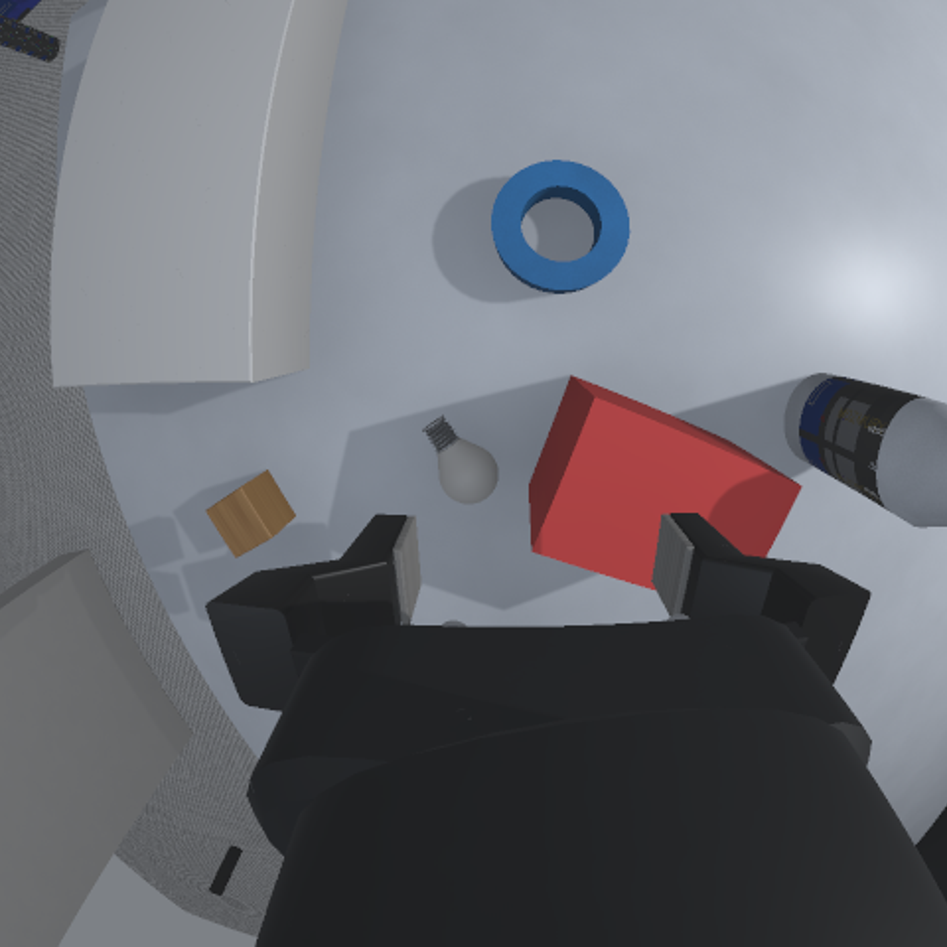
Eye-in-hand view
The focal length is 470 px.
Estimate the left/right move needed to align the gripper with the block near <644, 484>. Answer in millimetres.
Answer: 35 millimetres to the right.
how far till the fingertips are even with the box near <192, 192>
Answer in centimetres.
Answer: 4.9 centimetres.
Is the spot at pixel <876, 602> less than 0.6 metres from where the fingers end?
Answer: Yes.
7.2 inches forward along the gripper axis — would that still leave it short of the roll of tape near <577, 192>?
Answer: No.
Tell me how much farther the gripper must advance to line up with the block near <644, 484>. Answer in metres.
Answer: 0.027 metres.
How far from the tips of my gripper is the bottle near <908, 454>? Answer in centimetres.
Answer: 13.1 centimetres.
